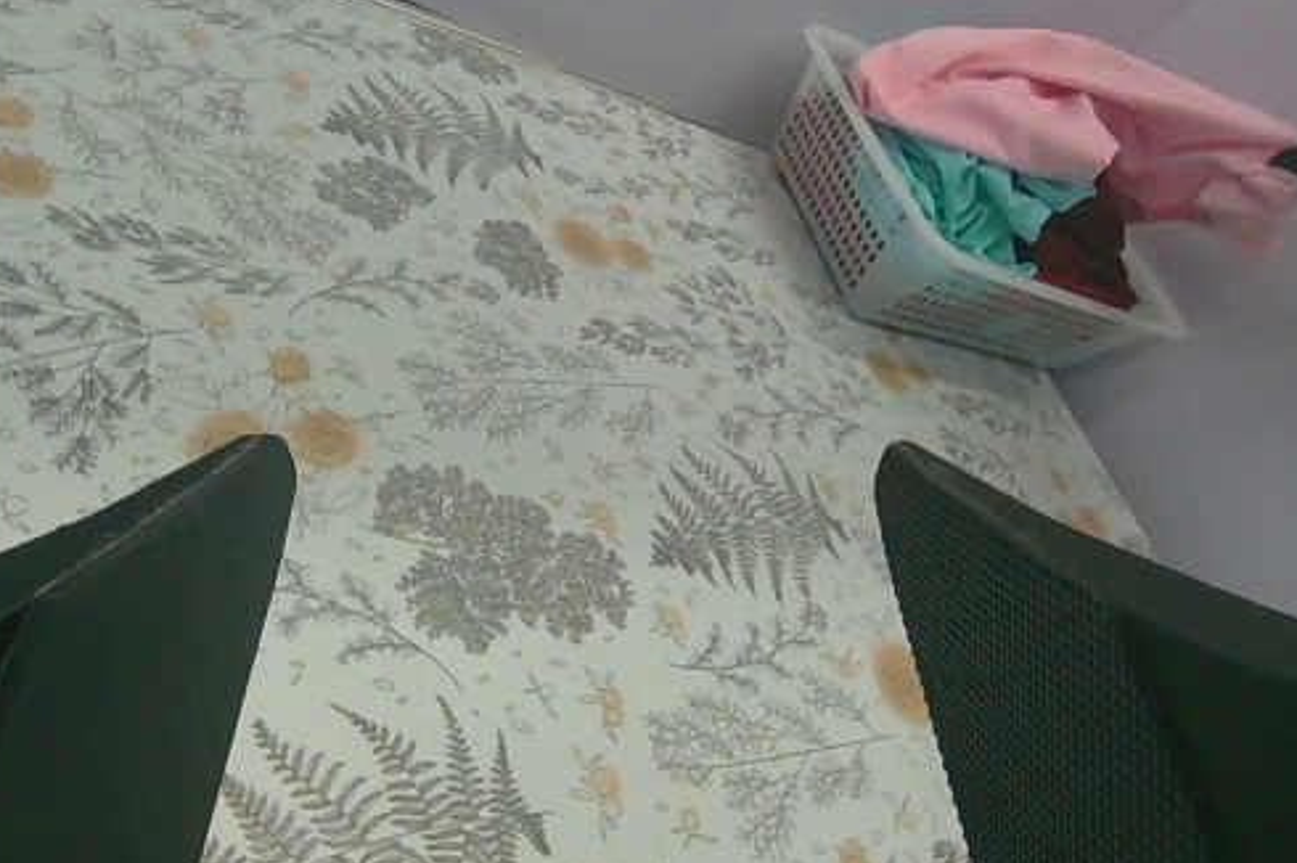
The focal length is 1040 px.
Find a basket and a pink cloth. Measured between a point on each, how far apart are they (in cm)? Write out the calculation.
Basket: at (903, 279), depth: about 72.7 cm
Pink cloth: at (1044, 101), depth: about 74.6 cm
Offset across the image: about 16.9 cm
Depth offset = 74.6 - 72.7 = 1.9 cm
Straight-line distance = sqrt(offset across the image^2 + depth offset^2) = sqrt(16.9^2 + 1.9^2) = 17.0 cm
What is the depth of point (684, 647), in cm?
48.4
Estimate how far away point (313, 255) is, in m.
0.513
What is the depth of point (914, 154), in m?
0.745
